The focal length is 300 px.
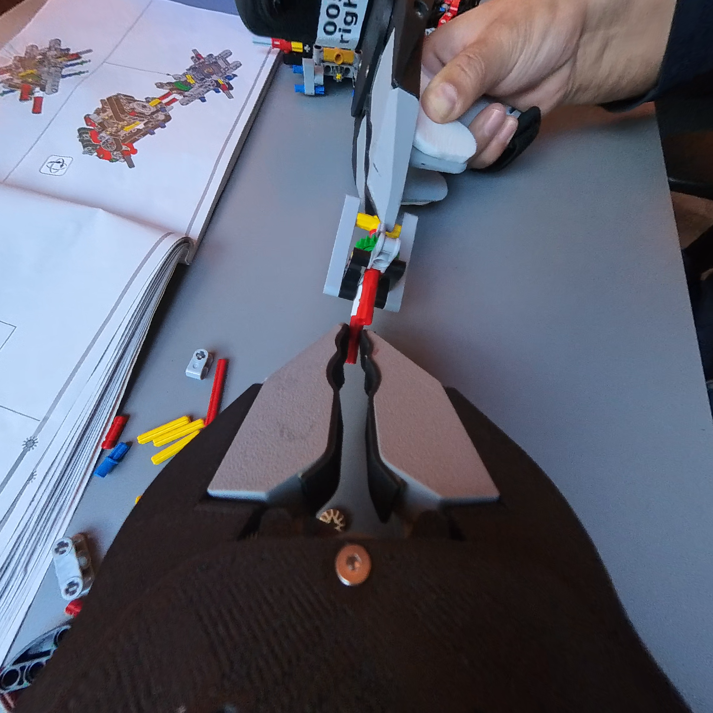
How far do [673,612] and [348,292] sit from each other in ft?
0.710

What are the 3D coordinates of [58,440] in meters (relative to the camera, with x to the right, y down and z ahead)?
(-0.134, 0.038, 0.135)

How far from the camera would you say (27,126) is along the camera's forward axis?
0.665 feet

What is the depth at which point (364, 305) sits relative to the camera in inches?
5.28

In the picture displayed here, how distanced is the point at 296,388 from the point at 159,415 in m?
0.100

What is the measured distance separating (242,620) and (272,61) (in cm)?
36.3

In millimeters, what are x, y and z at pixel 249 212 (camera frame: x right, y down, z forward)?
(-72, -97, 202)

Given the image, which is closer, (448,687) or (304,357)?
(448,687)

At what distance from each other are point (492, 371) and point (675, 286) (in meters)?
0.163

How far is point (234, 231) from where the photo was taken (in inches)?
7.70

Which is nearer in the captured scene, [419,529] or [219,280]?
[419,529]

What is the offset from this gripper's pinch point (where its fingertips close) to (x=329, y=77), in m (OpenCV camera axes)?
(-0.024, -0.230, 0.110)

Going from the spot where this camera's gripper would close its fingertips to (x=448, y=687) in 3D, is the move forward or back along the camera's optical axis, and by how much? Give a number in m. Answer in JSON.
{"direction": "back", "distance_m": 0.114}

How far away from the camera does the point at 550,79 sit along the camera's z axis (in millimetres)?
193

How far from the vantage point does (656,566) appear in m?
0.148

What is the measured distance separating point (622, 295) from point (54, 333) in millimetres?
340

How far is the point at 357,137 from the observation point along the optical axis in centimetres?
21.0

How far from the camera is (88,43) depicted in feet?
0.789

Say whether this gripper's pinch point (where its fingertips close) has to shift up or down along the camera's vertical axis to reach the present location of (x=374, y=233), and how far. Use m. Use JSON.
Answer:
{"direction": "up", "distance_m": 0.049}

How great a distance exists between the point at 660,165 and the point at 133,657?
0.426m

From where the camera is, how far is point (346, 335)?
0.127 metres

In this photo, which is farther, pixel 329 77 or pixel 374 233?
pixel 329 77

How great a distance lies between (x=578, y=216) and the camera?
23.1 cm

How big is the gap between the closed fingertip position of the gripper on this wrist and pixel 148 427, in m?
0.114

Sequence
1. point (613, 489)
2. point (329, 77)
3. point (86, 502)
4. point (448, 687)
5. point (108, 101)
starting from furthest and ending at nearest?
point (329, 77), point (108, 101), point (613, 489), point (86, 502), point (448, 687)

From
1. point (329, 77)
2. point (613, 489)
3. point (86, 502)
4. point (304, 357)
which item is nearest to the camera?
point (304, 357)

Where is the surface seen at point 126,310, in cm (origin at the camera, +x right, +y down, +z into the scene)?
(-11.7, -2.4, 15.2)
